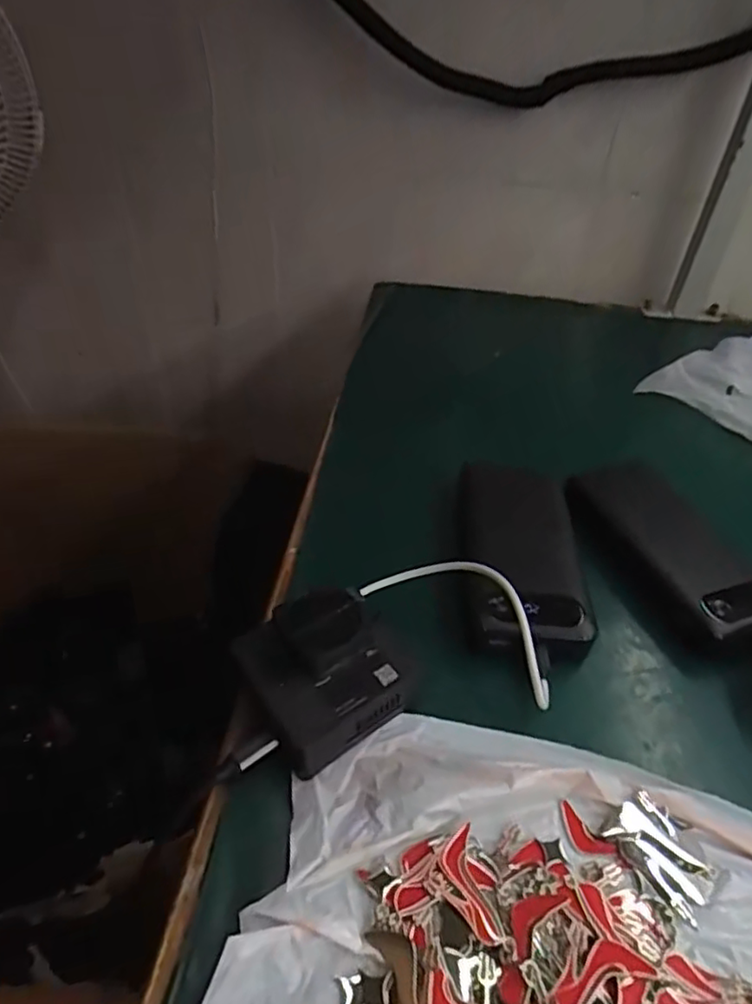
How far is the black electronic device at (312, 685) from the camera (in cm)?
31.7
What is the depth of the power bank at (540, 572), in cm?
40.5
